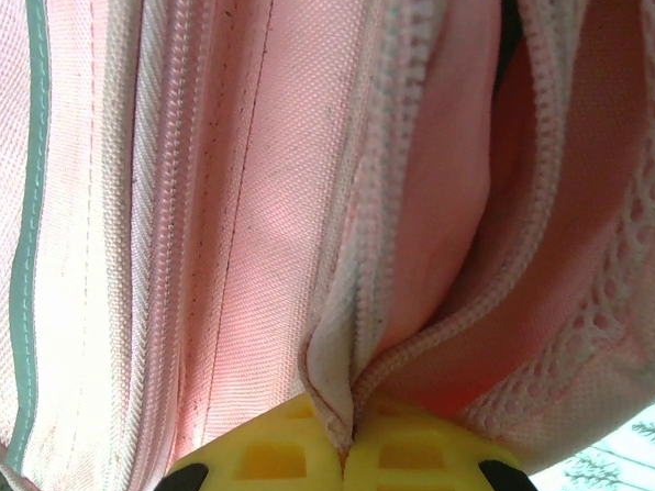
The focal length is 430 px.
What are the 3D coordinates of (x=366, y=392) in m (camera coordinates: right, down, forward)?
(0.007, 0.026, 0.076)

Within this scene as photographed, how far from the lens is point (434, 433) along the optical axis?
7.0cm

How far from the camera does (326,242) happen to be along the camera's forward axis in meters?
0.081

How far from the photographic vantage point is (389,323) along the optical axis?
74 mm

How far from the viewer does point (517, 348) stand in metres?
0.080

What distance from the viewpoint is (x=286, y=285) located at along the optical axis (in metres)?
0.089

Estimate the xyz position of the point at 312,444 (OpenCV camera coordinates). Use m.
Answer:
(-0.002, 0.032, 0.068)

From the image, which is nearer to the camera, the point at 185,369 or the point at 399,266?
the point at 399,266

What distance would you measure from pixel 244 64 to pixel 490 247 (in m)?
0.057

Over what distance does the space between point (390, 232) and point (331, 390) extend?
0.092 feet

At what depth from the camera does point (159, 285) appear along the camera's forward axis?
0.089 metres

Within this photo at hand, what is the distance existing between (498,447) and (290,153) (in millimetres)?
61

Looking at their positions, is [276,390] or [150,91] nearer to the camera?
[150,91]

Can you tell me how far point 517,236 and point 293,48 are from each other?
51 mm

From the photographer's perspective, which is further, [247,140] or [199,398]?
[199,398]

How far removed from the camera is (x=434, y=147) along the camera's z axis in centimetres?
6.4

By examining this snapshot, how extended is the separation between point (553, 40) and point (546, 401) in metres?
0.058

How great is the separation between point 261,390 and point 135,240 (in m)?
0.044

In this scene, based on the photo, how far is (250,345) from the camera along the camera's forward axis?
9.8 cm

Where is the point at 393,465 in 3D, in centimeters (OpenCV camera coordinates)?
(1.1, 3.5, 6.7)

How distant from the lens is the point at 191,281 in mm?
94
